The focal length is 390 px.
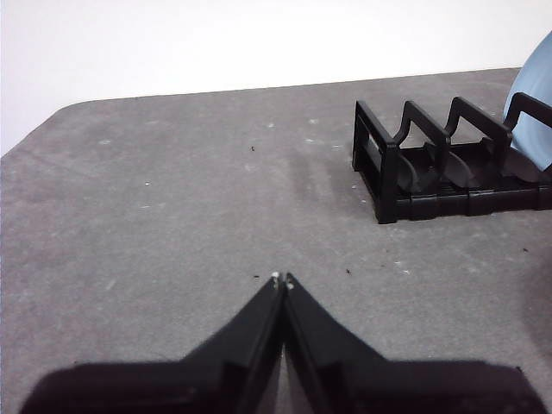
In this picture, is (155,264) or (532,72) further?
(532,72)

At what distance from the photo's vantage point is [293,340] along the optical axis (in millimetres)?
99

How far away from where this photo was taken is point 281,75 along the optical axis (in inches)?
29.75

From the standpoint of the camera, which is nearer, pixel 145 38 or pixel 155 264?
pixel 155 264

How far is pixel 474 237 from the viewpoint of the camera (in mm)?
339

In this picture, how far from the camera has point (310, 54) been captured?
0.740 metres

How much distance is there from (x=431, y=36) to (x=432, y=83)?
0.098m

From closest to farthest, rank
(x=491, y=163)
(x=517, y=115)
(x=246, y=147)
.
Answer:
(x=491, y=163)
(x=517, y=115)
(x=246, y=147)

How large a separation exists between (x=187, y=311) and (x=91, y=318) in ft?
0.225

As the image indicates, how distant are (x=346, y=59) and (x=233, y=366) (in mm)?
766

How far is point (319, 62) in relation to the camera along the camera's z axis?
0.749m

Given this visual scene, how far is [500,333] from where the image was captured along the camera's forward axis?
0.255 metres

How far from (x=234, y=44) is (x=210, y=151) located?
0.986 feet

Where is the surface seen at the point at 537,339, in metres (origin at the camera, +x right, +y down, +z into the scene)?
(0.162, 0.084, 0.249)

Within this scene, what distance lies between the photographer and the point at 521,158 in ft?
1.318

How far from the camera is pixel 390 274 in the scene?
306mm

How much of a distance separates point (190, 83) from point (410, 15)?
1.400 ft

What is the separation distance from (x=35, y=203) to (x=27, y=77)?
0.420 m

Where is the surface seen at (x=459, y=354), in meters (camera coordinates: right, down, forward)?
(0.109, 0.091, 0.243)

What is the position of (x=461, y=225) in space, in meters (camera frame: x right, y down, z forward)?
(0.161, 0.016, 0.355)

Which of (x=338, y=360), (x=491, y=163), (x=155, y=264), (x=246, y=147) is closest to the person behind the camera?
(x=338, y=360)

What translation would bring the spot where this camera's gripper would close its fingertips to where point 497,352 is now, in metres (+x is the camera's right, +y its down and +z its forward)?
(0.132, 0.062, 0.110)

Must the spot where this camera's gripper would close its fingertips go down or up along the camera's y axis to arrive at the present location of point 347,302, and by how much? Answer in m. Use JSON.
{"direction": "down", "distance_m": 0.042}

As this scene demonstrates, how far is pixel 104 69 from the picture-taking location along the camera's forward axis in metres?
0.720

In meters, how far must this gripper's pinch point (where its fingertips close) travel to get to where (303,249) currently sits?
0.206

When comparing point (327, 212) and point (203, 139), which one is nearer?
point (327, 212)

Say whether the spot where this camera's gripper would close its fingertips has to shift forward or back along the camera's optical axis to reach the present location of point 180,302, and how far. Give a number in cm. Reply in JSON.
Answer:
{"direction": "forward", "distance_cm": 15.9}
